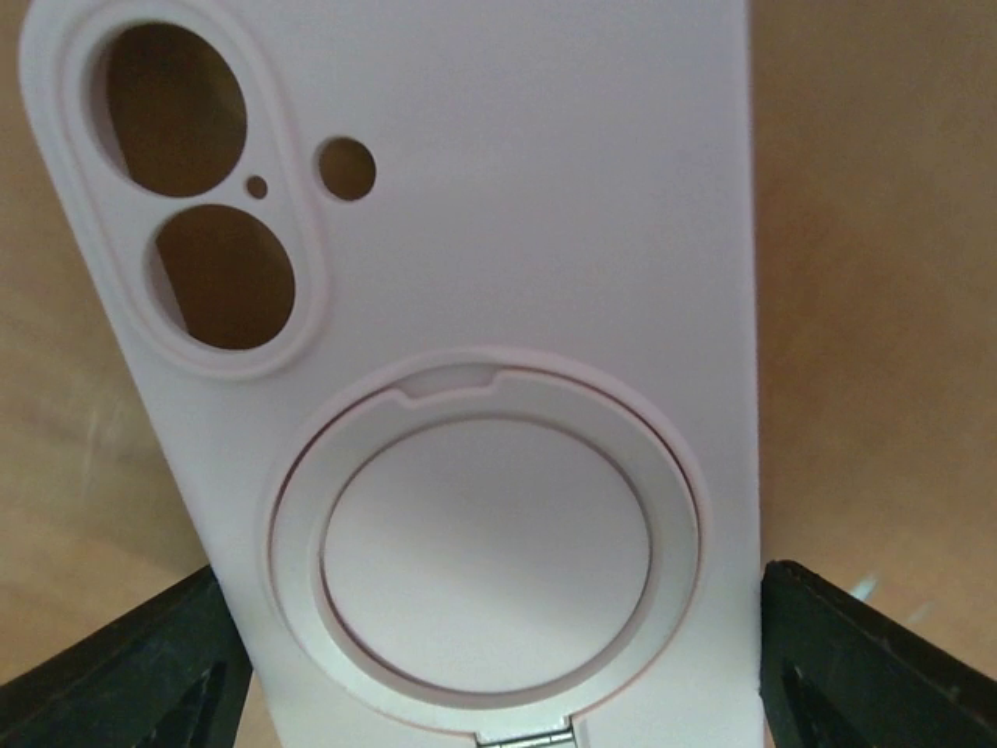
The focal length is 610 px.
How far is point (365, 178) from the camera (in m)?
0.068
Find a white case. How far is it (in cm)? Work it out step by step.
Position in the image: (469, 491)
Endpoints: (133, 374), (754, 374)
Apparent span = 754 − 133 = 621 px
Physical span ≈ 7.5 cm
Depth = focal length × physical span ÷ apparent span = 610 × 7.5 ÷ 621 = 7.4 cm
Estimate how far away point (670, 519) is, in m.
0.079
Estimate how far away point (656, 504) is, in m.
0.078
